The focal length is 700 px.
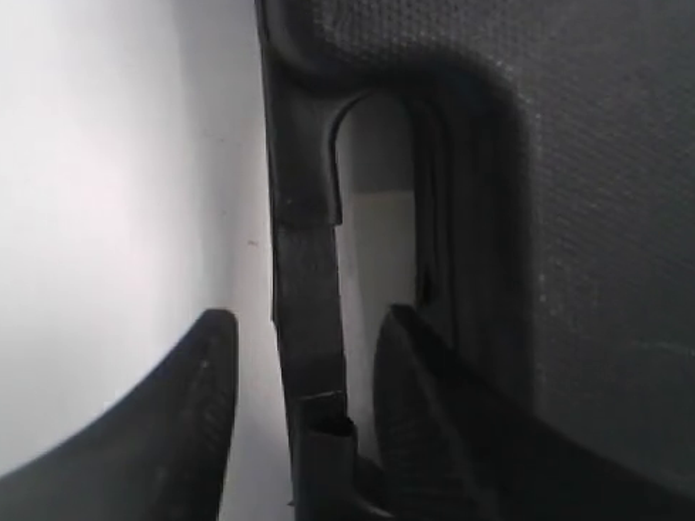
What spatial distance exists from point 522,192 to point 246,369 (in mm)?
104

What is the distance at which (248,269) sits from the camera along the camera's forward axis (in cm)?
20.2

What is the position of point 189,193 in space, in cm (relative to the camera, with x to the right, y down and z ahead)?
(-4.4, -1.9, 19.3)

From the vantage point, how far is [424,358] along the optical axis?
0.327ft

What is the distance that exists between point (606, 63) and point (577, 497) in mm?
99

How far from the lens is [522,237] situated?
5.74 inches

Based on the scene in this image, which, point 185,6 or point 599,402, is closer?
point 599,402

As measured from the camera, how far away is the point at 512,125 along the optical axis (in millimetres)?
140

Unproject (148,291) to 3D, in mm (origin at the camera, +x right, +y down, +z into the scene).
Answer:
(-57, 9, 198)

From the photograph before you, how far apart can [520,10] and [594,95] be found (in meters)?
0.023

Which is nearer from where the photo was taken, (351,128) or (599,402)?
(599,402)

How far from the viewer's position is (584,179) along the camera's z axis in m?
0.143

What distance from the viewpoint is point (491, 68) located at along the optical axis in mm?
136

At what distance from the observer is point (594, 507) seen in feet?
0.211

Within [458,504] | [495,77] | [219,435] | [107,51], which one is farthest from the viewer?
[107,51]

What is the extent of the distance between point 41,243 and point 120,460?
0.442 feet

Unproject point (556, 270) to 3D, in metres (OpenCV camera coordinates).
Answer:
(0.042, 0.002, 0.146)

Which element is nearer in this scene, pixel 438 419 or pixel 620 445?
pixel 438 419

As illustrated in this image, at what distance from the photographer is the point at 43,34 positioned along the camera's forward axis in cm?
17.6

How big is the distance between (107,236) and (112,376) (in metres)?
0.041

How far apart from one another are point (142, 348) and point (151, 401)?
12.1 cm

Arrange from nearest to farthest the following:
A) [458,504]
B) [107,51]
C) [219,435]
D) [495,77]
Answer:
[458,504] → [219,435] → [495,77] → [107,51]

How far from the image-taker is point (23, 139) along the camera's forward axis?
0.181 metres
